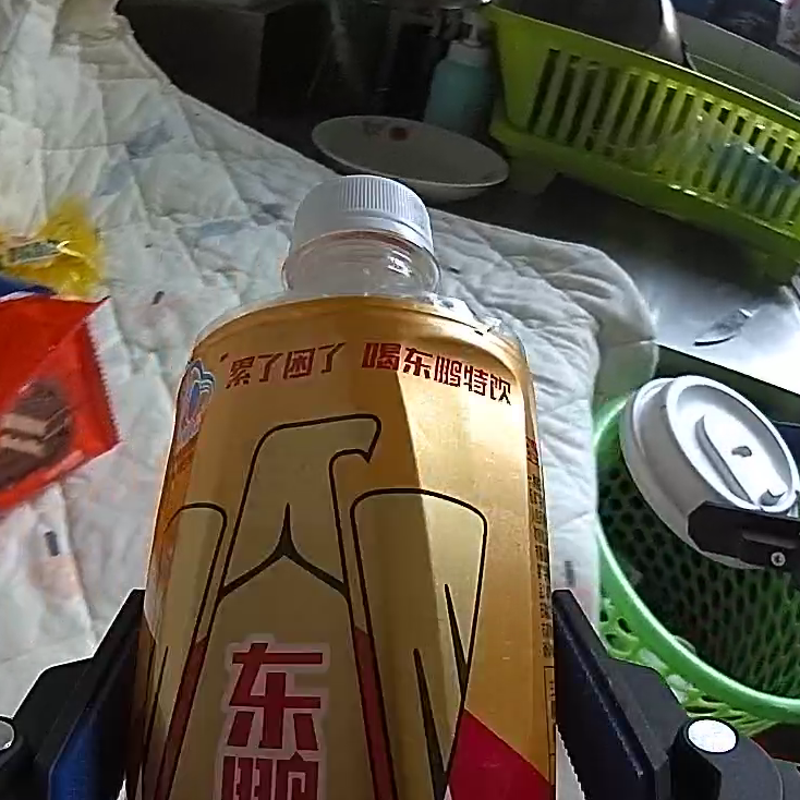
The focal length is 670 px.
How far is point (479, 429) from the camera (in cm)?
9.7
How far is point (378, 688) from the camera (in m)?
0.08
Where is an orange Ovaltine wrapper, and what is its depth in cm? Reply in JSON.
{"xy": [4, 405], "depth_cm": 22.6}
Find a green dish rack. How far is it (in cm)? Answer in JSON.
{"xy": [701, 144], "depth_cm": 54.3}
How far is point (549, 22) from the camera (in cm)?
53.7
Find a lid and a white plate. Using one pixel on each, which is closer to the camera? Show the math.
Lid: pixel (343, 204), depth ≈ 13.2 cm
White plate: pixel (434, 159), depth ≈ 62.9 cm
Compare the depths: 13.2 < 62.9
Closer: lid
